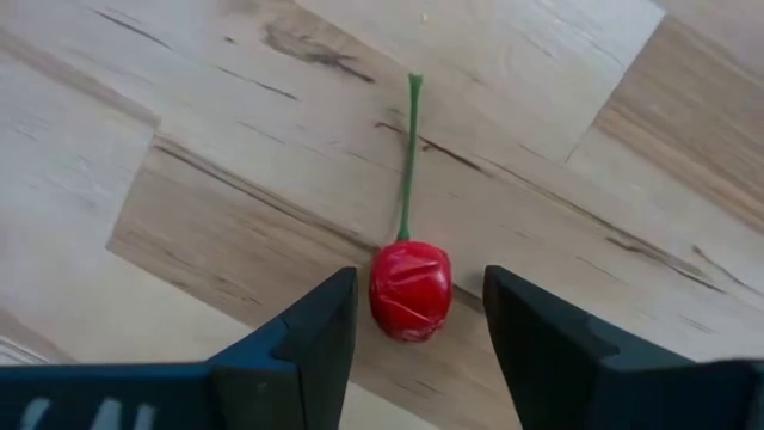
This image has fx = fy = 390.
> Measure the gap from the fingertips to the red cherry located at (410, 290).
0.4 inches
